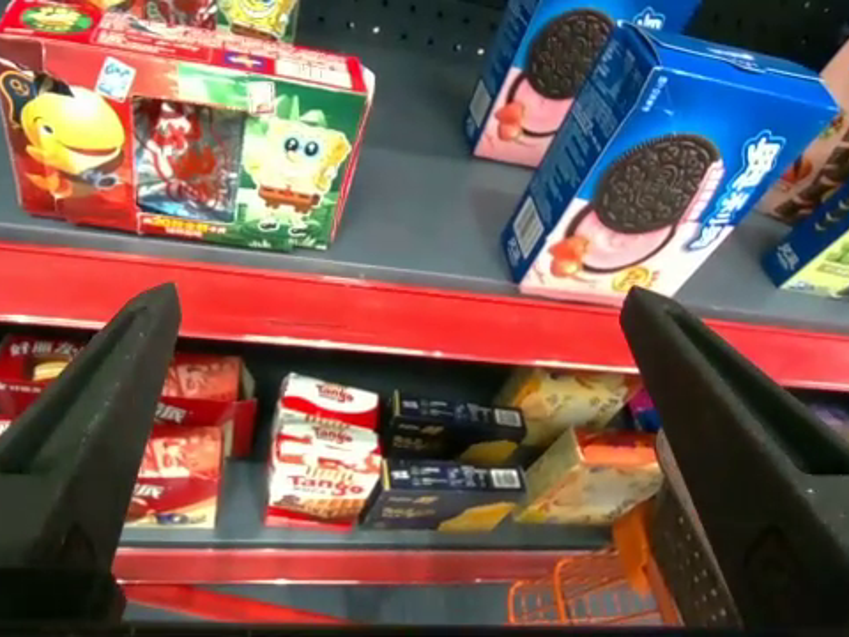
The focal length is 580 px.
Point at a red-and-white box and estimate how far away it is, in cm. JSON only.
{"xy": [324, 466], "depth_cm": 54.9}
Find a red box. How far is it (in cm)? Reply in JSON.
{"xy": [207, 399], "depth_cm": 58.2}
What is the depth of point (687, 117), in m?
0.262
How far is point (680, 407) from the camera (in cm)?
10.2
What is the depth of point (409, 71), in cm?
52.5
